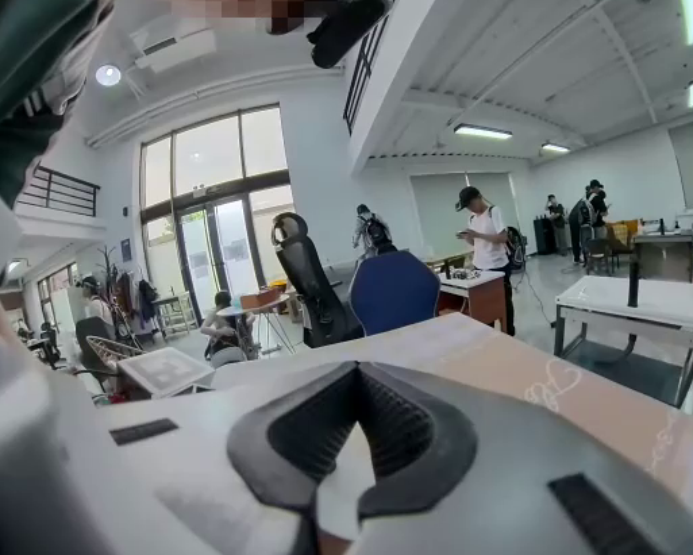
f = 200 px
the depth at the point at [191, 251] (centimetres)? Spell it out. Three hundred fifty-eight centimetres.
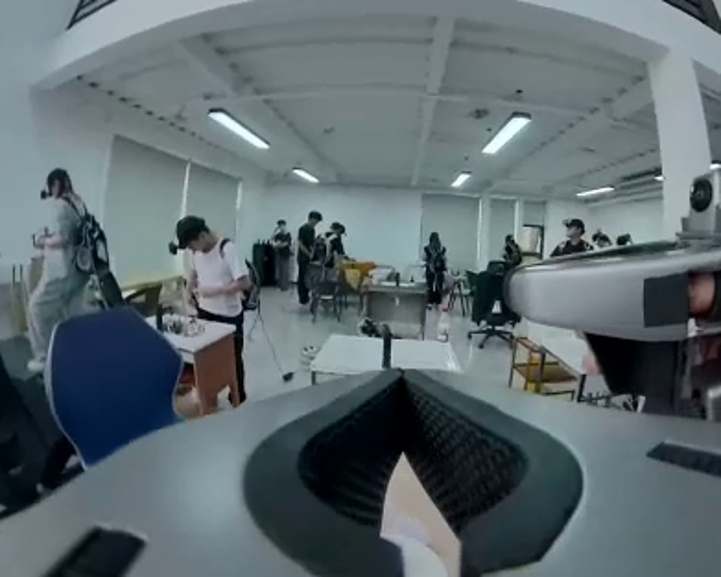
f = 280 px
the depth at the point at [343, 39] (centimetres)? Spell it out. One hundred fifty-nine centimetres.
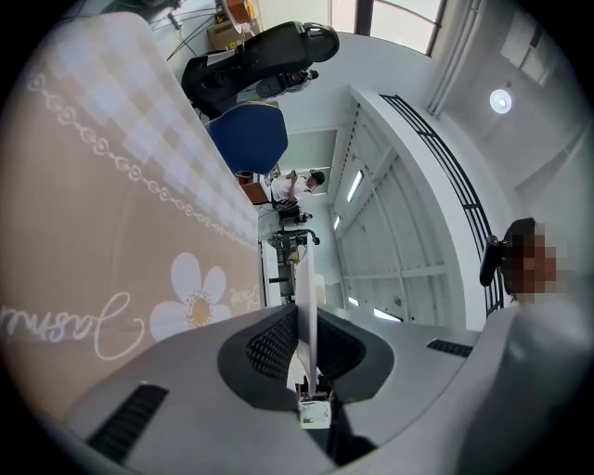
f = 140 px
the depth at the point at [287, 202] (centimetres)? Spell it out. One hundred ninety-seven centimetres.
